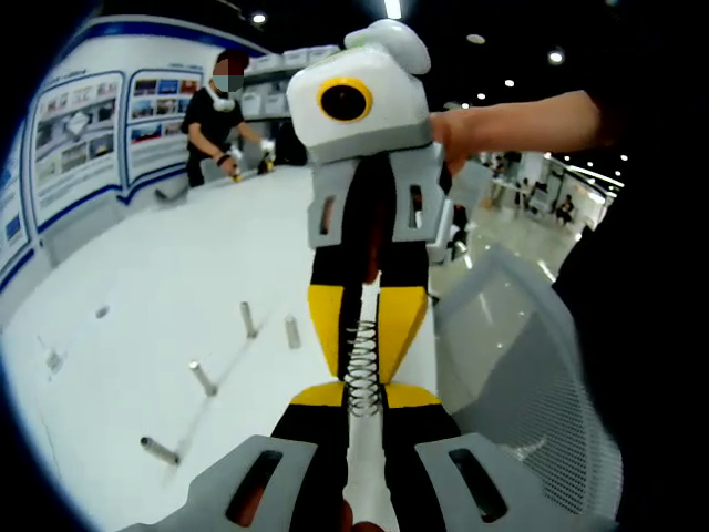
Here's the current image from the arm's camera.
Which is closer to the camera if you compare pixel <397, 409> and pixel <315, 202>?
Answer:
pixel <397, 409>
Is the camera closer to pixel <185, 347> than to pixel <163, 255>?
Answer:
Yep.
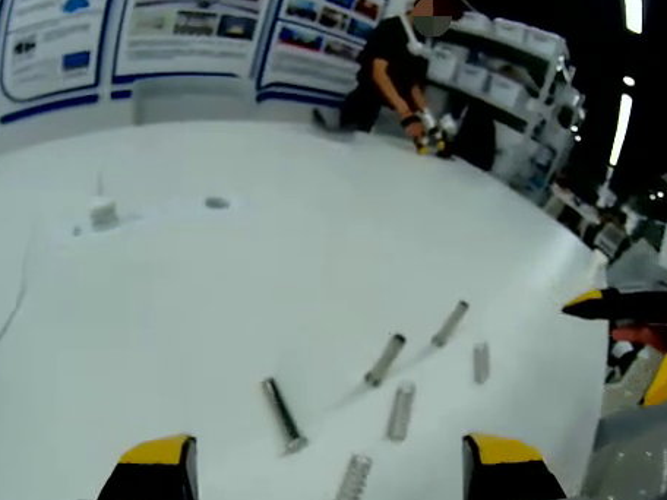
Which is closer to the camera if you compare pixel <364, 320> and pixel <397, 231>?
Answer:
pixel <364, 320>
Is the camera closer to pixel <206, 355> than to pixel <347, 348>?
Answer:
Yep.
